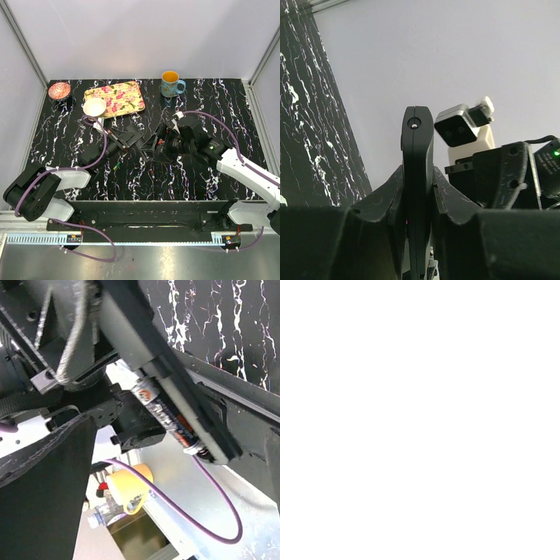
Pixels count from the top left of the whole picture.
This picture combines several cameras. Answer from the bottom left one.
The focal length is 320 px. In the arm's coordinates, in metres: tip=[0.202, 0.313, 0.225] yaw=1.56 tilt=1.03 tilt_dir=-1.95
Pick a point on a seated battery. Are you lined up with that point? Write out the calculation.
Seated battery: pixel (162, 411)
Going straight down, the gripper lands at: (181, 435)
Gap right in the picture ≈ -0.006 m
Gap up in the picture ≈ 0.012 m
Picture right, in the arm's axes = (cos(yaw), sin(yaw)) = (cos(1.56), sin(1.56)) = (0.011, 1.000)
Picture up, in the arm's axes = (-sin(yaw), cos(yaw)) = (-1.000, 0.011)
Move = gap right · picture right + gap up · picture up = -0.006 · (0.011, 1.000) + 0.012 · (-1.000, 0.011) = (-0.012, -0.006) m
New position = tip + move = (0.202, 0.313) + (-0.012, -0.006) = (0.190, 0.307) m
Distance to move = √((-0.012)² + (-0.006)²) = 0.013 m
Lined up (within 0.02 m)? 0.013 < 0.02, so yes
